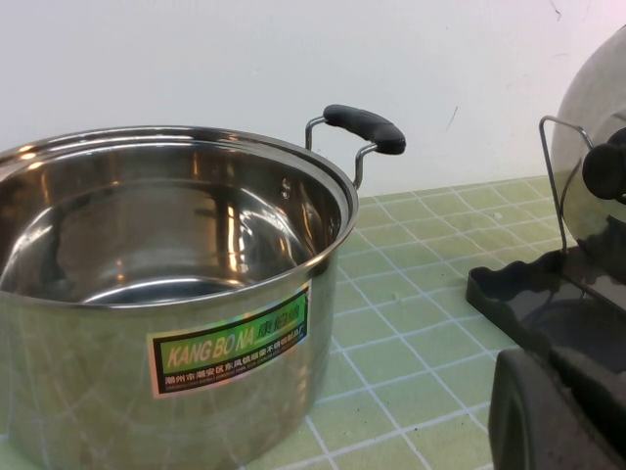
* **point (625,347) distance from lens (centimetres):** 45.2
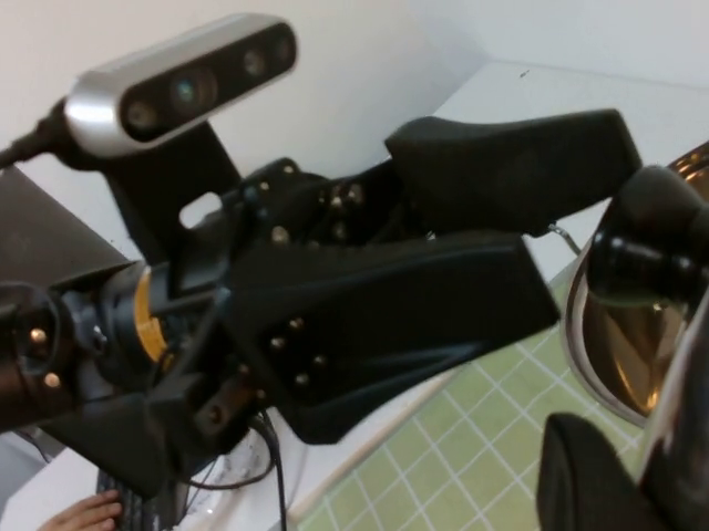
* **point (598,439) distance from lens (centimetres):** 10.2
